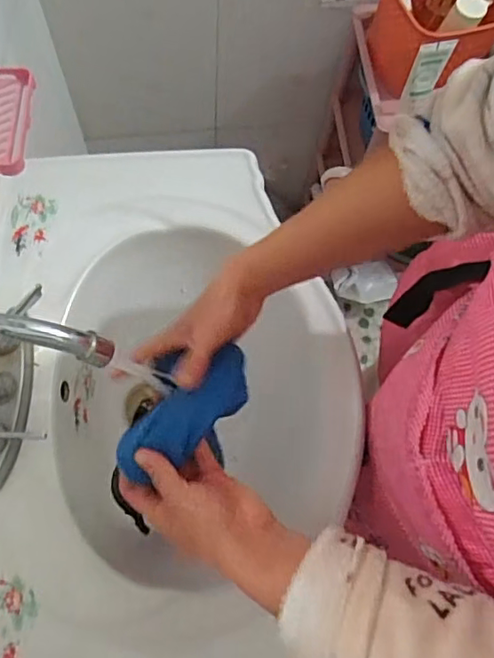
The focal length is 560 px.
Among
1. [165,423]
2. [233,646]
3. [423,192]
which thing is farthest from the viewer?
[233,646]

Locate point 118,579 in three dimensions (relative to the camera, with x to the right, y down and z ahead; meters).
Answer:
(-0.124, 0.232, 0.553)

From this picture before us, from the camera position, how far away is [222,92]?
1.132 meters

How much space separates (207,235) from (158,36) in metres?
0.520

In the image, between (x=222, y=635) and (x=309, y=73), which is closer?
(x=222, y=635)

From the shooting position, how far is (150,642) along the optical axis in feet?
1.780

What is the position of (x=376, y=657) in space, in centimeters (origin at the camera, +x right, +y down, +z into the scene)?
(7.4, 19.1, 37.0)

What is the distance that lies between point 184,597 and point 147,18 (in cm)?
89.6

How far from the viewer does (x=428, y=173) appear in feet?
1.346

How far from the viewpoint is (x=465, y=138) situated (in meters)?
0.379

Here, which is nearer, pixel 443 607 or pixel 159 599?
pixel 443 607

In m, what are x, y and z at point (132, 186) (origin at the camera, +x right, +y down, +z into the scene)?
(-0.147, -0.183, 0.685)

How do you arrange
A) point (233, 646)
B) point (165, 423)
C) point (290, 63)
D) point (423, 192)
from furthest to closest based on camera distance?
point (290, 63)
point (233, 646)
point (165, 423)
point (423, 192)

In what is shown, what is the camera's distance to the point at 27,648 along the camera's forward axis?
0.526m

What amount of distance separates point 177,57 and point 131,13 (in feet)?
0.442

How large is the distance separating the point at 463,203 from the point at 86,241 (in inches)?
17.02

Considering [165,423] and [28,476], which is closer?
[165,423]

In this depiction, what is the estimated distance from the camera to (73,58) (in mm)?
961

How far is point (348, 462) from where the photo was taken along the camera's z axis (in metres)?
0.647

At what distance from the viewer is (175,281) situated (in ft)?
2.402

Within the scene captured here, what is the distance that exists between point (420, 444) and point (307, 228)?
194 mm

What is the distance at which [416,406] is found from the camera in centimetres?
48.9
